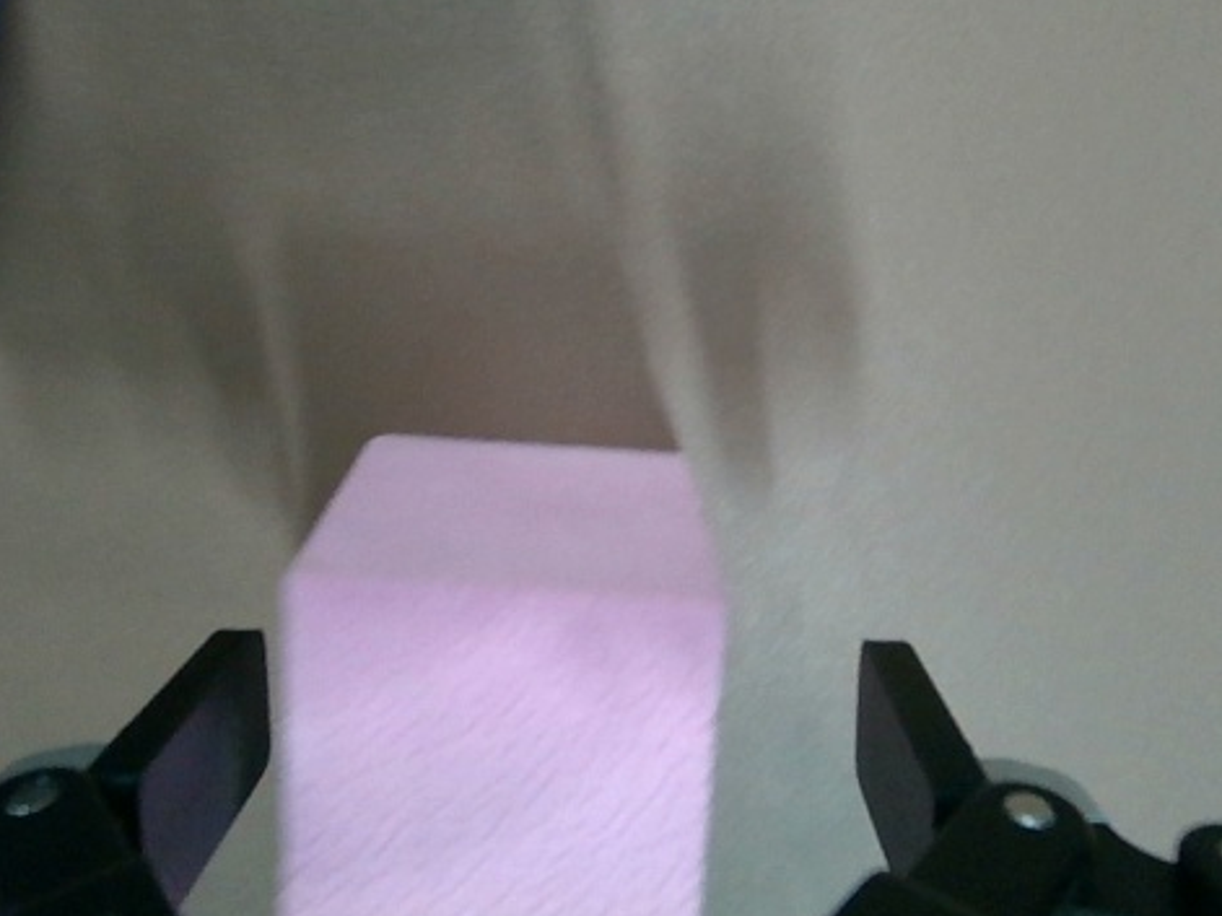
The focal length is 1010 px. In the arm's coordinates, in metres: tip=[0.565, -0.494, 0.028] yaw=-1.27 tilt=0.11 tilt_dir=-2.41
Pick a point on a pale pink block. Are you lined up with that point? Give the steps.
Pale pink block: at (502, 657)
Going straight down, the gripper lands at: (565, 692)
Gap right in the image ~ -0.006 m
Gap up in the image ~ 0.028 m
Image right, in the arm's axes = (cos(yaw), sin(yaw)) = (cos(-1.27), sin(-1.27)) = (0.296, -0.955)
Image up, in the arm's axes = (-sin(yaw), cos(yaw)) = (0.955, 0.296)
Move = gap right * image right + gap up * image up = -0.006 * (0.296, -0.955) + 0.028 * (0.955, 0.296) = (0.025, 0.014) m
Goal = tip + move = (0.565, -0.494) + (0.025, 0.014) = (0.590, -0.480) m
Distance to move = sqrt(0.025**2 + 0.014**2) = 0.029 m
Lined up (within 0.02 m)? 0.029 >= 0.02, so no
